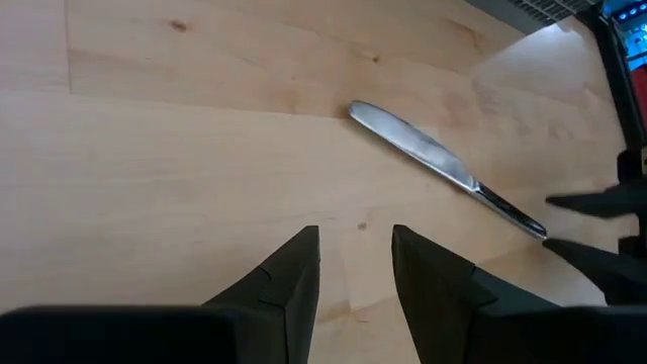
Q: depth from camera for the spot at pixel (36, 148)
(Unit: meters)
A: ~0.092m.
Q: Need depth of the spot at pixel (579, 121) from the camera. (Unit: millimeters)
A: ~402mm.
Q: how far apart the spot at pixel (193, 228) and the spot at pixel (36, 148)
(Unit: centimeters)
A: ~4.9cm.
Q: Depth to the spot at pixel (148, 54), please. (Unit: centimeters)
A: ~11.6cm.
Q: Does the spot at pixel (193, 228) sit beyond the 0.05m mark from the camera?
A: Yes.
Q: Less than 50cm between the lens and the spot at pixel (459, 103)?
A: Yes.
